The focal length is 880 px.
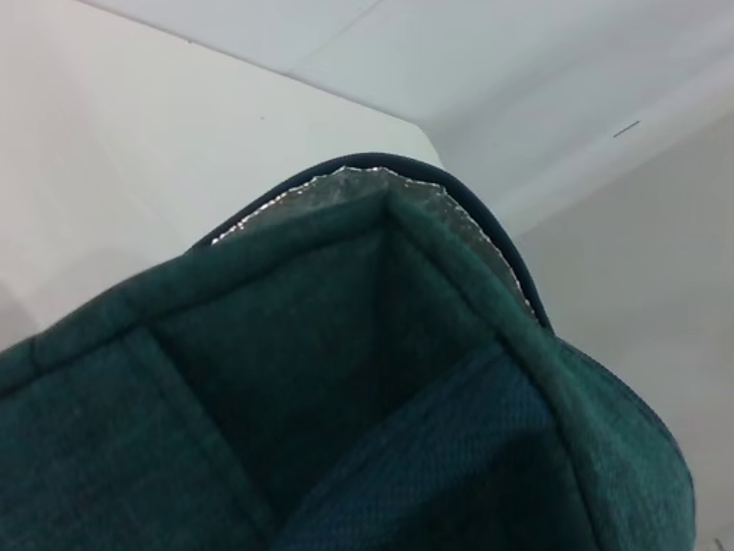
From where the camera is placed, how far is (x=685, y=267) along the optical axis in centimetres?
142.8

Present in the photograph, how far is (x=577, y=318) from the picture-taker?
59.13 inches

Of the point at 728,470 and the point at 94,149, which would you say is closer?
the point at 94,149

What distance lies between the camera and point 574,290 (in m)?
1.495

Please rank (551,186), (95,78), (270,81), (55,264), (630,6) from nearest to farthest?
(55,264)
(95,78)
(270,81)
(630,6)
(551,186)

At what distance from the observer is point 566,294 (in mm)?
1501

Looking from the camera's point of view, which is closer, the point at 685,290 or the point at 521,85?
the point at 521,85

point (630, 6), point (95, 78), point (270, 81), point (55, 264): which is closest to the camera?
point (55, 264)

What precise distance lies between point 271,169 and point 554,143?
0.623 meters

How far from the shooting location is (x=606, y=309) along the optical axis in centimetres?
148.2

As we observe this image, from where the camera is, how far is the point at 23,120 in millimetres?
388

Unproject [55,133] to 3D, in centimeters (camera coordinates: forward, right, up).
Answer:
(40.1, -13.9, 6.3)

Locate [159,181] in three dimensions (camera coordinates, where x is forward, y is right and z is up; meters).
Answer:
(0.450, -0.105, 0.048)

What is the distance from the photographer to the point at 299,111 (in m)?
0.647

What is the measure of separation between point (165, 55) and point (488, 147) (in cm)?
54.7

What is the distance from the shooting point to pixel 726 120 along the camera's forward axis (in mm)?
1371

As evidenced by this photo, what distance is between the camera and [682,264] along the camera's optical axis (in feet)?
4.684

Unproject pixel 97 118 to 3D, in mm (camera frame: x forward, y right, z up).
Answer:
(434, -130, 76)

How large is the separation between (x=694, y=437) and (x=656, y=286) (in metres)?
0.268

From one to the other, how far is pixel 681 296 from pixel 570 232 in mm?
207

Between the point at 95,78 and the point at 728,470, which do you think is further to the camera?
the point at 728,470

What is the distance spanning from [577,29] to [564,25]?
2.4cm

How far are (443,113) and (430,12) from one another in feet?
0.687
